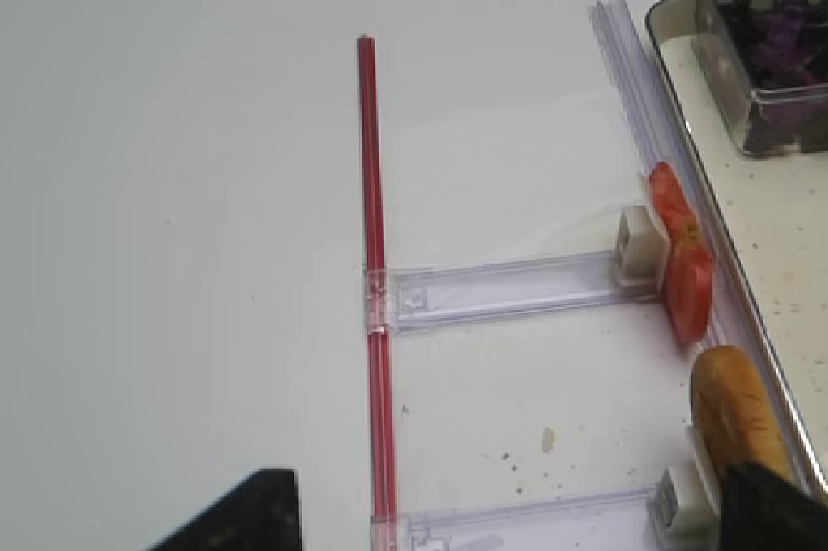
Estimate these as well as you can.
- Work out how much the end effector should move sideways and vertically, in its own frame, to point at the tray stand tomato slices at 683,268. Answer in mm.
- Right by 84 millimeters / down by 29 millimeters
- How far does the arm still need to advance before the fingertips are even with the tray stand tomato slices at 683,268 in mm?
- 242 millimeters
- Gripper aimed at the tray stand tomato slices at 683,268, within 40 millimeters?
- Nope
